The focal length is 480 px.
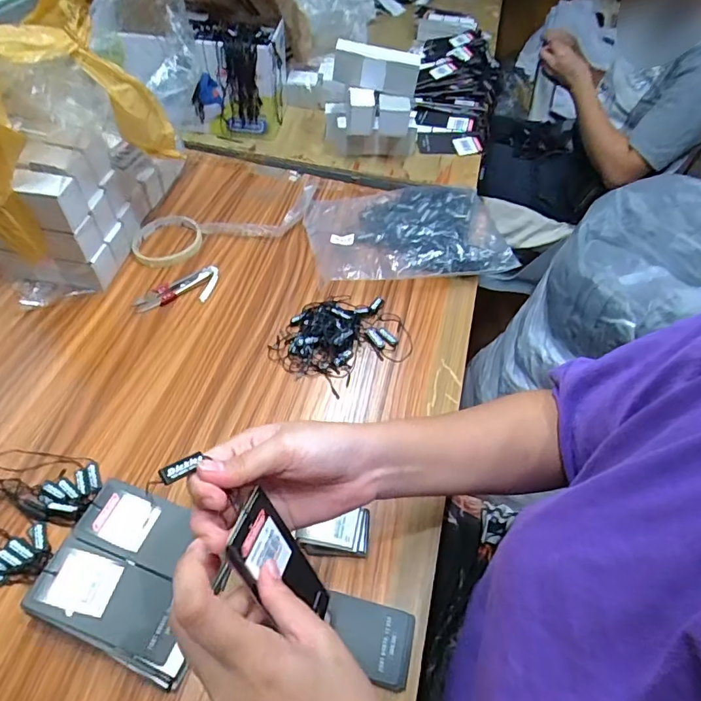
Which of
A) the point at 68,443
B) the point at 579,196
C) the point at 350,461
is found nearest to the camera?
the point at 350,461

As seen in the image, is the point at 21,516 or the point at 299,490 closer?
the point at 299,490

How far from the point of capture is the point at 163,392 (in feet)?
1.618

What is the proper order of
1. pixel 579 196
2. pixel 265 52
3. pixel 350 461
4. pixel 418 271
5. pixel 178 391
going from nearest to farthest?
1. pixel 350 461
2. pixel 178 391
3. pixel 418 271
4. pixel 265 52
5. pixel 579 196

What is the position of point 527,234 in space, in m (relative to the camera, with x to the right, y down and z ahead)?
(0.417, -0.274, 1.123)

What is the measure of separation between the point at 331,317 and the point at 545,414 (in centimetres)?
25.0

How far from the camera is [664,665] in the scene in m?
0.201

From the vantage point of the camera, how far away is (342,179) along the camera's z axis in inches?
28.90

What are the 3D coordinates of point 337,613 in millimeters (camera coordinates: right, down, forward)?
(-10, 203, 368)

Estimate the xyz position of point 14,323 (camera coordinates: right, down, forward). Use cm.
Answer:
(-37.3, -3.0, 52.9)

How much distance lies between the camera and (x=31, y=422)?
460 millimetres

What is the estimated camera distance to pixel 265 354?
0.530 m

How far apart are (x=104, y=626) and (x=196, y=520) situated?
0.525 feet

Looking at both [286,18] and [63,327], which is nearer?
[63,327]

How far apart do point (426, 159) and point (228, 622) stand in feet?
2.361

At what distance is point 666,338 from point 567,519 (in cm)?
13.4

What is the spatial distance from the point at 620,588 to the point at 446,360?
1.060 feet

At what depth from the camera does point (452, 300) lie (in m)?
0.608

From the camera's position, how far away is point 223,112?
736mm

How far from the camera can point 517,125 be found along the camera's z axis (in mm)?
1190

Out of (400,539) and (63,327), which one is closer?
(400,539)

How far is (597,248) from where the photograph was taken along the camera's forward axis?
817 mm

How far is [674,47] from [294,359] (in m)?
0.983
